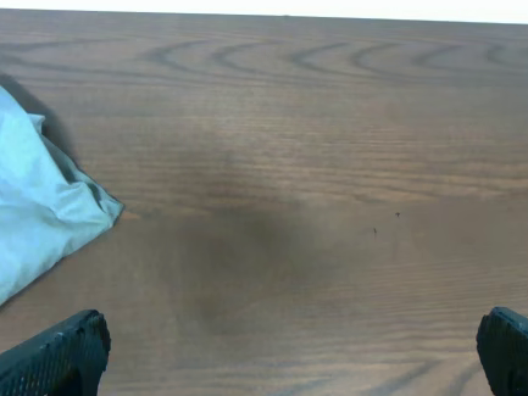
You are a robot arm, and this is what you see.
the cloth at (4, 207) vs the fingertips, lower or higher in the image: higher
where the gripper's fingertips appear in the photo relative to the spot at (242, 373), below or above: above
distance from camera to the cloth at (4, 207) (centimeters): 35
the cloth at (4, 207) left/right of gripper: left
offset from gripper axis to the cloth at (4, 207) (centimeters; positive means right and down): (-26, 10)
